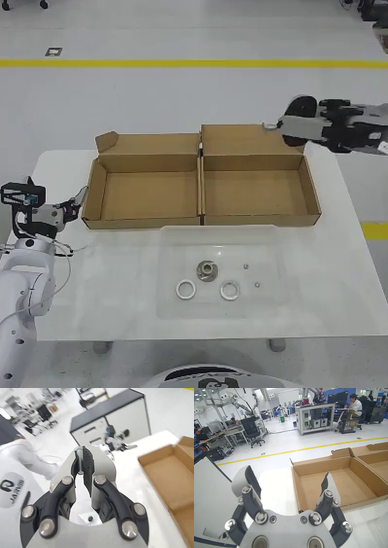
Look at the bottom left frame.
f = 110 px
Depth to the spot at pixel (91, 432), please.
Roughly 1007 millimetres.
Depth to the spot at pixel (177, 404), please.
Roughly 2044 millimetres.
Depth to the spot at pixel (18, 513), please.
Roughly 283 millimetres.
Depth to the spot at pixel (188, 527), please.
Roughly 453 millimetres.
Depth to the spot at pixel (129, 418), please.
Roughly 985 millimetres.
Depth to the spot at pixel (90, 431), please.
Roughly 1002 millimetres.
